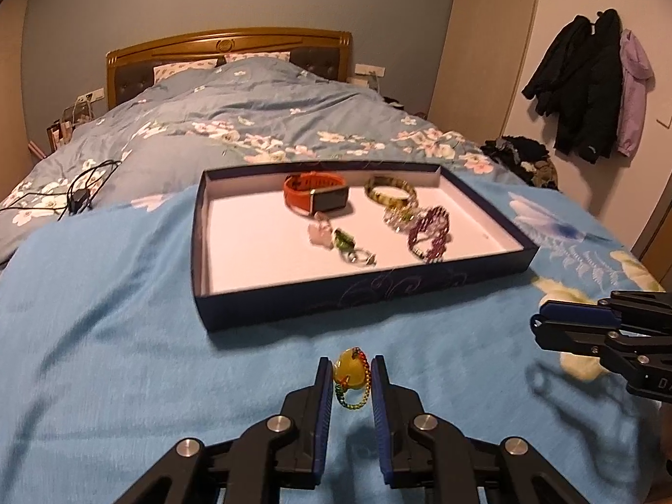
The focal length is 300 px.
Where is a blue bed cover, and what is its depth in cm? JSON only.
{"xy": [103, 345], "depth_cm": 14.3}
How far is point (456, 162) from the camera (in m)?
0.77
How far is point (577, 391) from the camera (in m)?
0.17
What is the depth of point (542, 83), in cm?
109.9
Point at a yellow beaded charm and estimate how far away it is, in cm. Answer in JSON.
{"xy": [349, 373], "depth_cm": 12.1}
